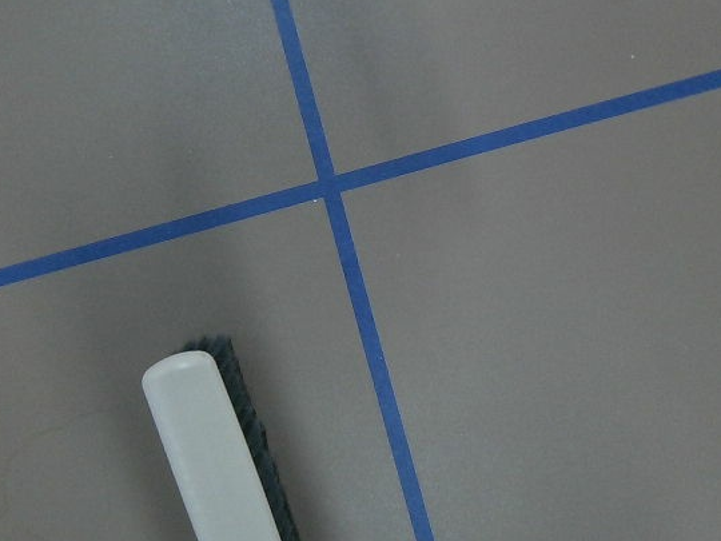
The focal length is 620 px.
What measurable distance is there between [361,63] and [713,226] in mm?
222

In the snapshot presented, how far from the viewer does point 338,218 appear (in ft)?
1.157

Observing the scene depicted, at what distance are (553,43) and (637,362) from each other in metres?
0.188

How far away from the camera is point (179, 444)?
0.990 ft

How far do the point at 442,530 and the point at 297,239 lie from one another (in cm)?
18.7

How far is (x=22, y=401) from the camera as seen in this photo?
355 millimetres

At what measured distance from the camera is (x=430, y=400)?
0.355 meters

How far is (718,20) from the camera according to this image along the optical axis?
0.350 meters

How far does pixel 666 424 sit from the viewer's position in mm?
356

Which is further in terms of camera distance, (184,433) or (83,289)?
(83,289)

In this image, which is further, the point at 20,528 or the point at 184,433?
the point at 20,528

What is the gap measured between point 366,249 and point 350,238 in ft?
0.036

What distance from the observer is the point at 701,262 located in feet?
1.161

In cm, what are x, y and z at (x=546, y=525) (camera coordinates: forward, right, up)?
(35.7, 10.7, -14.6)

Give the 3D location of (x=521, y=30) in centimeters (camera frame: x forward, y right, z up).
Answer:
(35.0, 9.1, 13.7)

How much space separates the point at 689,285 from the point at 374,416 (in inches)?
7.68

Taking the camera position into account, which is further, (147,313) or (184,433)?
(147,313)

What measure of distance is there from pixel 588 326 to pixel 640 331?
1.18 inches

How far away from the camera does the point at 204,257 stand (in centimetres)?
35.3

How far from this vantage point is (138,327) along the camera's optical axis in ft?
1.162

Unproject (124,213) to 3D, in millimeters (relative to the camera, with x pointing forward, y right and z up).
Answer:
(352, -135, 33)
